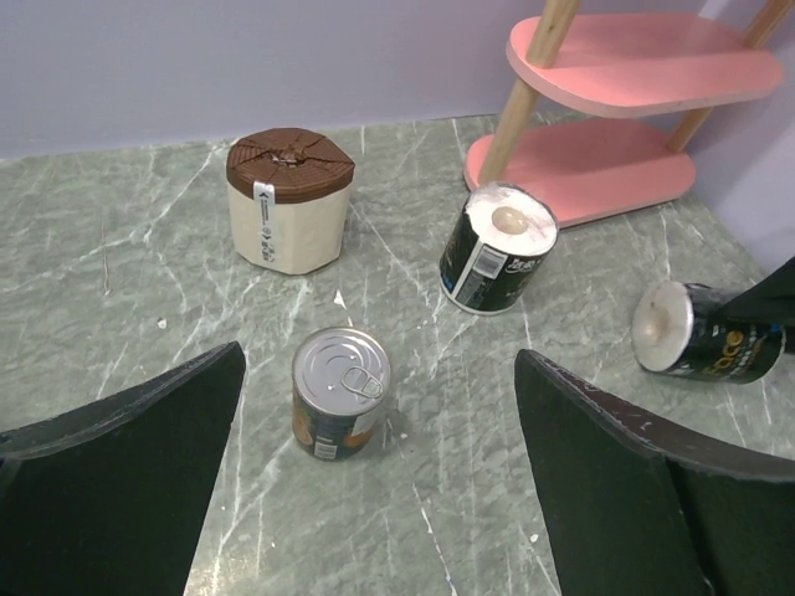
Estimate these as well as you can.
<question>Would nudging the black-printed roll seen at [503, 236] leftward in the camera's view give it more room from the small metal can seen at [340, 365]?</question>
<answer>no</answer>
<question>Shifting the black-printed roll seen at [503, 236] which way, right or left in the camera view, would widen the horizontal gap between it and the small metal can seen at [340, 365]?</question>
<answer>right</answer>
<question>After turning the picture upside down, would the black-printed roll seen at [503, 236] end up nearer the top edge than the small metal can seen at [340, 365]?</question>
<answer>no</answer>
